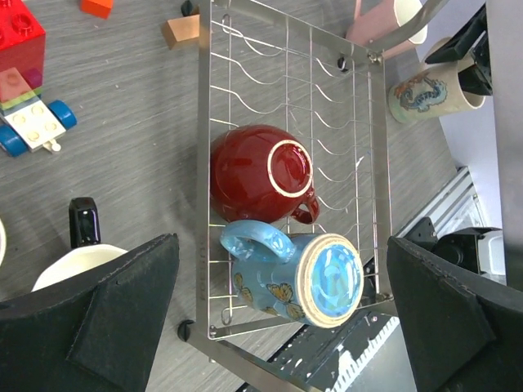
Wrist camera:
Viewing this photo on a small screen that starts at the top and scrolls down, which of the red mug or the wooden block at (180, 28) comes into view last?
the red mug
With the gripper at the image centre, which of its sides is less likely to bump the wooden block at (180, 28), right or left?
right
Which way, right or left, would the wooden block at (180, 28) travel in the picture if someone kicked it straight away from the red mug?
left
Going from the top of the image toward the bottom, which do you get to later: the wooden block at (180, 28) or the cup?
the cup
